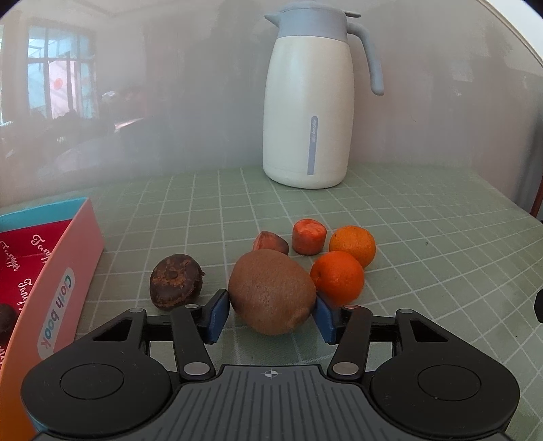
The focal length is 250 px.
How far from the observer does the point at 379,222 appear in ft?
0.910

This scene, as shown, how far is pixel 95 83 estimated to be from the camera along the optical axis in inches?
11.80

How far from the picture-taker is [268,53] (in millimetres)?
341

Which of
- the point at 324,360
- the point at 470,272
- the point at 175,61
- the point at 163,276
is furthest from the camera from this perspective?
the point at 175,61

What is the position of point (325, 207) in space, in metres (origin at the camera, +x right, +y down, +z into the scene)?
(0.065, -0.033, 0.303)

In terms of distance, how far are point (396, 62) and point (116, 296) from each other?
57.3 cm

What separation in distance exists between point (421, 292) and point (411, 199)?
0.640 ft

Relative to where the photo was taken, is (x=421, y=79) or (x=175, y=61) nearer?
(x=175, y=61)

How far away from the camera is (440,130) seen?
46.2cm

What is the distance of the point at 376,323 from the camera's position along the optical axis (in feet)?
0.305

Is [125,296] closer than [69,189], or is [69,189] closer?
[125,296]

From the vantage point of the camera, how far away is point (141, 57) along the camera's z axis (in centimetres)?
30.0

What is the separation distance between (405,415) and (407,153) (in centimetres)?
55.9

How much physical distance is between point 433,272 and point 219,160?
0.371 meters

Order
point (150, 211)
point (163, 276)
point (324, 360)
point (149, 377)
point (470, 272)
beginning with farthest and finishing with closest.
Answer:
point (150, 211)
point (470, 272)
point (163, 276)
point (324, 360)
point (149, 377)

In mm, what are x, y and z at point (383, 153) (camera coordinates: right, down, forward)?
(231, -167, 470)

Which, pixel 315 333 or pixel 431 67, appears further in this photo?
pixel 431 67

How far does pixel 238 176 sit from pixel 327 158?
0.457ft

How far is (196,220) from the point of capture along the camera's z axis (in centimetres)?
27.3

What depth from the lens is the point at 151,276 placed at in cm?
16.6

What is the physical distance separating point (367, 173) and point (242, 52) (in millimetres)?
298

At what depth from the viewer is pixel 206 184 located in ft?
1.154

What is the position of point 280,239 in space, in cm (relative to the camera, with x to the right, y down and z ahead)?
(0.7, 0.4, 20.1)
